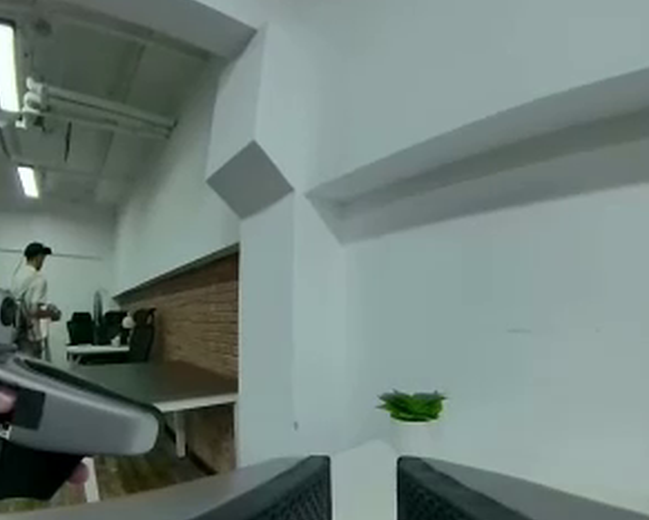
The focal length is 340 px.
Estimate the distance that separates pixel <159, 61> and pixel <217, 429>. Give it in centimetres.

approx. 311.7 cm

Who is nearer to the camera, pixel <155, 146> or pixel <159, 61>?

pixel <159, 61>

Find the depth of pixel <217, 429>. Give it in centimetres.

approx. 196.4 cm

Quick one: pixel <195, 7> or pixel <103, 420>, which is farther out from the camera?

pixel <195, 7>

